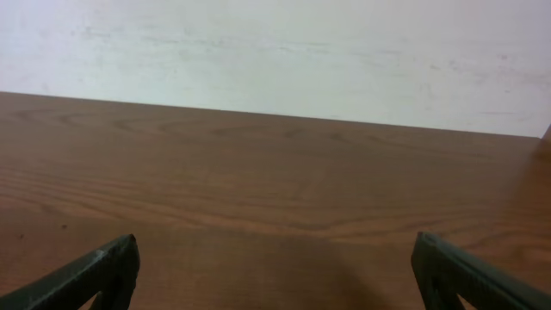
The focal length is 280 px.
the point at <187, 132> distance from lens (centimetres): 51.6
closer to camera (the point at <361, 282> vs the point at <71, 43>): point at <361, 282>
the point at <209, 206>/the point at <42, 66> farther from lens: point at <42, 66>
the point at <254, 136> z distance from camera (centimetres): 52.0
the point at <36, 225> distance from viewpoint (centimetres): 30.7
